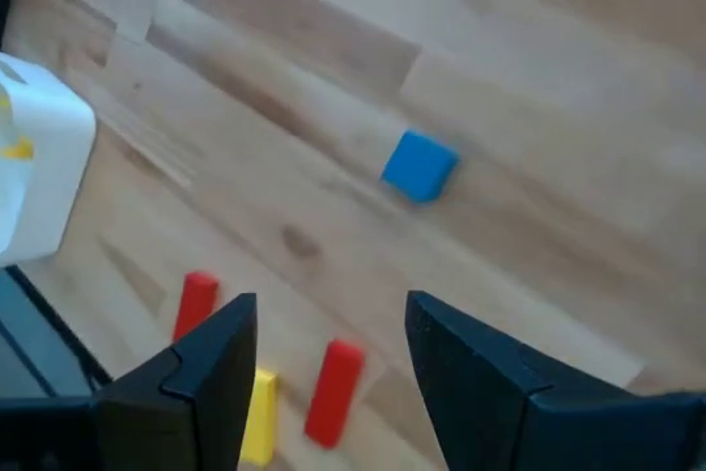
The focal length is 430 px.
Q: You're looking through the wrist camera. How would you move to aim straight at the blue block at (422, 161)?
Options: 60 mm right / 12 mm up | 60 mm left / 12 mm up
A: 60 mm right / 12 mm up
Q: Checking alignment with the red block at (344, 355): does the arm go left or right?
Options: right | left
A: right
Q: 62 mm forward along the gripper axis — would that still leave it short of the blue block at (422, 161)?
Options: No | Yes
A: Yes
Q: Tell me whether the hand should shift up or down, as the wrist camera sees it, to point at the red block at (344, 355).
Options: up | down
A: down
